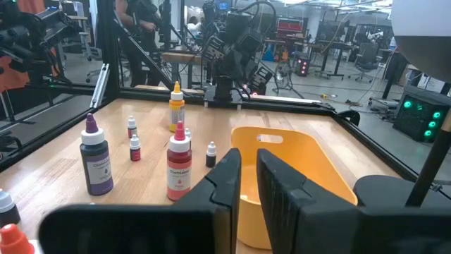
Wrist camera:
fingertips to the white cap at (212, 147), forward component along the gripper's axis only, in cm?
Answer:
That'd be 28.0 centimeters.
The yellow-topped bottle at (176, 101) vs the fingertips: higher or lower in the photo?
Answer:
The yellow-topped bottle at (176, 101) is higher in the photo.
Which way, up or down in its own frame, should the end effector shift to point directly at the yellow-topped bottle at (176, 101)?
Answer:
Go down.
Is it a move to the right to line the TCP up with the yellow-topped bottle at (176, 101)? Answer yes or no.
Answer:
no
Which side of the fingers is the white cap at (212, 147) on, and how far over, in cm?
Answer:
Probably 3.3 centimeters to the left.
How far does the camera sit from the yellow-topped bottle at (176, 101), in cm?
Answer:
I'd estimate 52.0 centimeters.
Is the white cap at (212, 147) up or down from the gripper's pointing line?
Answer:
Go down.
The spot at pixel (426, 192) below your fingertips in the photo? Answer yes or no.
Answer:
Yes.
